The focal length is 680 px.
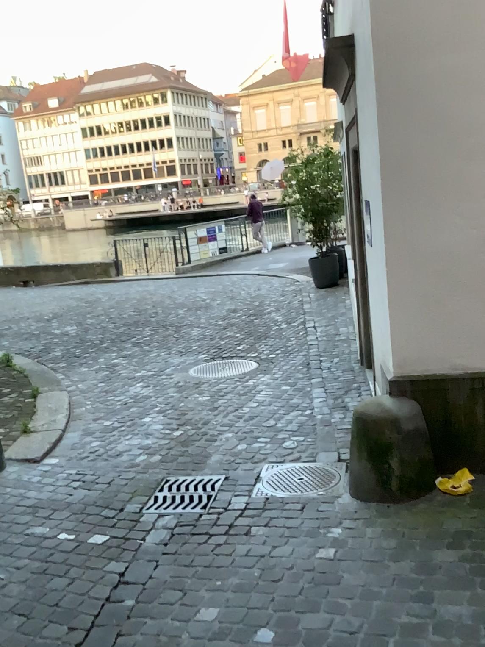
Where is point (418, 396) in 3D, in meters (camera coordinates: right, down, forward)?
(0.94, 0.39, 3.61)

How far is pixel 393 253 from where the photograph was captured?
3460 millimetres

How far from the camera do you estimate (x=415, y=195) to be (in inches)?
134

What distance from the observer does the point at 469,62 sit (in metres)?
3.20

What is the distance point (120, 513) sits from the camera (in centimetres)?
370

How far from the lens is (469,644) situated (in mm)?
2192

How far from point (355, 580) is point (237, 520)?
928 mm

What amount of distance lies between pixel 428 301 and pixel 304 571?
1.51 m

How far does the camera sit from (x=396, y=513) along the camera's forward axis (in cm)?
326

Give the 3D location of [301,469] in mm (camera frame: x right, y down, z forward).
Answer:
(363, 900, 4159)

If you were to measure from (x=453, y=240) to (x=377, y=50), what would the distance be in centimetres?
100

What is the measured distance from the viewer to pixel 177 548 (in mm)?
3229

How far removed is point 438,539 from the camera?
9.61ft

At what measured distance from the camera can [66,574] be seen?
3044 millimetres

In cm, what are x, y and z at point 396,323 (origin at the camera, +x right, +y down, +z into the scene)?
(81, 0, 354)

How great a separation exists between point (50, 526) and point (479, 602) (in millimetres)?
2177
